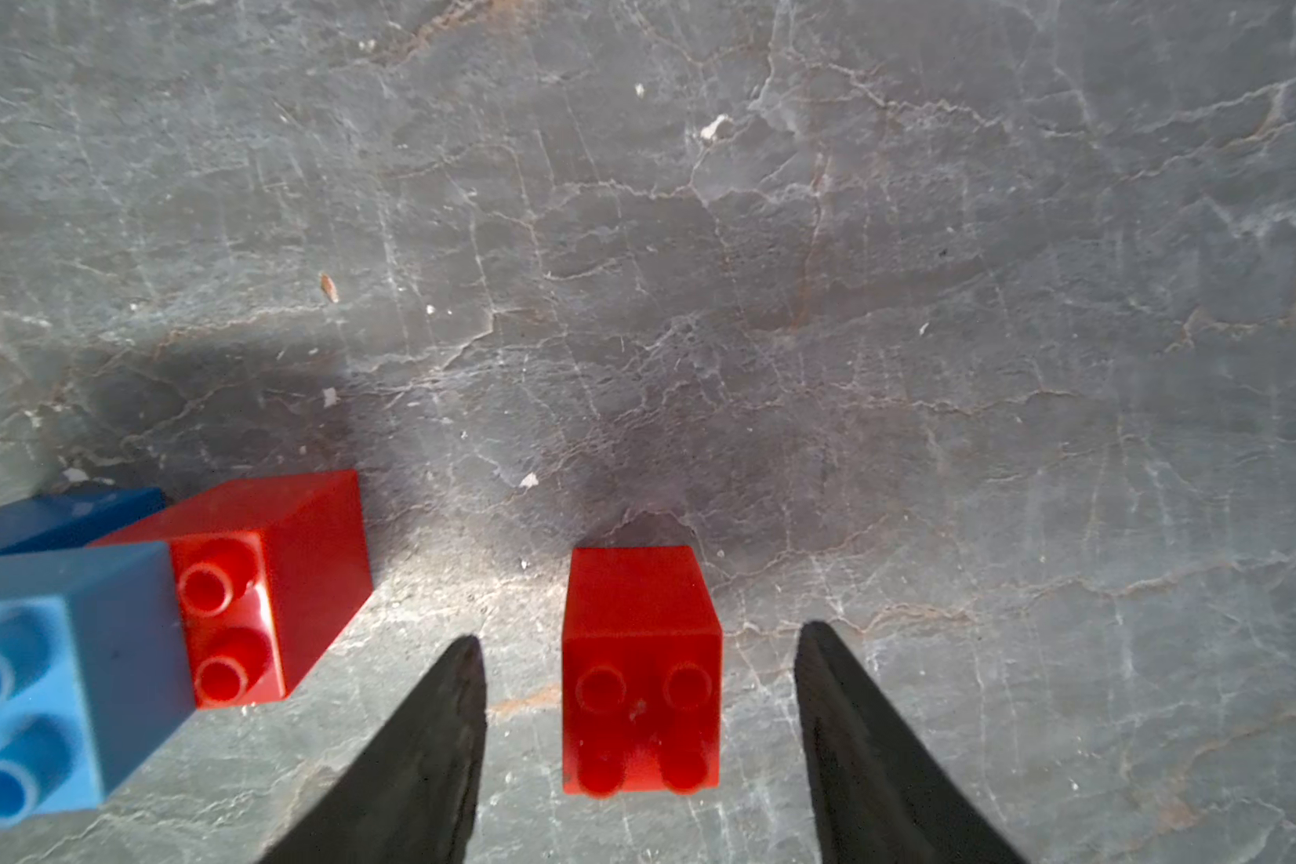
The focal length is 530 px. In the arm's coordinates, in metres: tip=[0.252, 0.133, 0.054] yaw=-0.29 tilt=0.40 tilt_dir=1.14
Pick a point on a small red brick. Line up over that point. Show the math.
Small red brick: at (641, 657)
Going straight down, the gripper lands at: (639, 669)
Gap right in the image ≈ 0.001 m
Gap up in the image ≈ 0.001 m
Image right, in the arm's axes = (cos(yaw), sin(yaw)) = (cos(-0.29), sin(-0.29)) = (0.958, -0.286)
Image up, in the arm's axes = (-sin(yaw), cos(yaw)) = (0.286, 0.958)
Move = gap right × image right + gap up × image up = 0.001 × (0.958, -0.286) + 0.001 × (0.286, 0.958) = (0.001, 0.001) m
New position = tip + move = (0.252, 0.133) + (0.001, 0.001) = (0.253, 0.134) m
Distance to move = √(0.001² + 0.001²) = 0.001 m
Lined up before moving (within 0.02 m)? 0.001 < 0.02, so yes
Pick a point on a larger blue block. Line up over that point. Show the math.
Larger blue block: at (18, 680)
Going straight down, the gripper lands at: (639, 669)
Gap right in the image ≈ -0.089 m
Gap up in the image ≈ 0.012 m, ignoring height (the point only appears below the landing spot because of the viewpoint)
Image right, in the arm's axes = (cos(yaw), sin(yaw)) = (cos(-0.29), sin(-0.29)) = (0.958, -0.286)
Image up, in the arm's axes = (-sin(yaw), cos(yaw)) = (0.286, 0.958)
Move = gap right × image right + gap up × image up = -0.089 × (0.958, -0.286) + 0.012 × (0.286, 0.958) = (-0.082, 0.037) m
New position = tip + move = (0.252, 0.133) + (-0.082, 0.037) = (0.170, 0.170) m
Distance to move = √((-0.082)² + 0.037²) = 0.090 m
Lined up before moving (within 0.02 m)? 0.090 ≥ 0.02, so no
